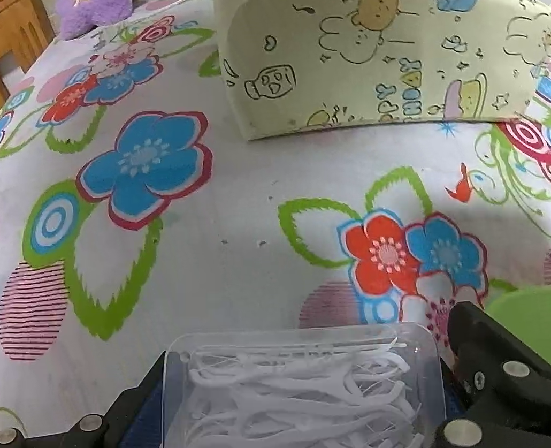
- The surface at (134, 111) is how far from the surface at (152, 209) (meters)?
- Looks like 0.10 m.
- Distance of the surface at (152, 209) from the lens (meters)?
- It's roughly 0.16 m from the lens.
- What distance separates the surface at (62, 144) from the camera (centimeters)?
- Close to 20 cm.
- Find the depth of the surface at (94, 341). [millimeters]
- It's roughly 120 mm from the lens.
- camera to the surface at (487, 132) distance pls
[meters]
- It's 0.18 m away.
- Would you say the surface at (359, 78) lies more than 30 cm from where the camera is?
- No.
